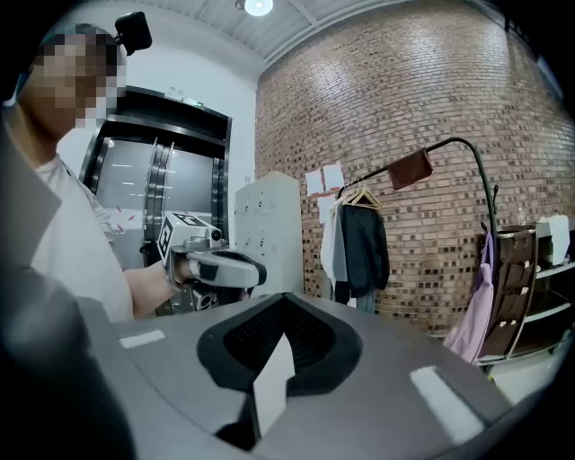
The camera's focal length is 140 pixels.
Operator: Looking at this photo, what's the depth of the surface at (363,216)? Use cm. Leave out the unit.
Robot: 90.1
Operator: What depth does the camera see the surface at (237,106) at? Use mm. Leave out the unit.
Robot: 2115
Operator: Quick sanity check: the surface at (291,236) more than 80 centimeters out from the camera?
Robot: Yes.
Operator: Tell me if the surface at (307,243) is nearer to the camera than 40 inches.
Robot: No.
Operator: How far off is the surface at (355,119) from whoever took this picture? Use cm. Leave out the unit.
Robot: 119.9
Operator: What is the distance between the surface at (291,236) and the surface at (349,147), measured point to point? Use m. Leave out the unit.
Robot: 1.200
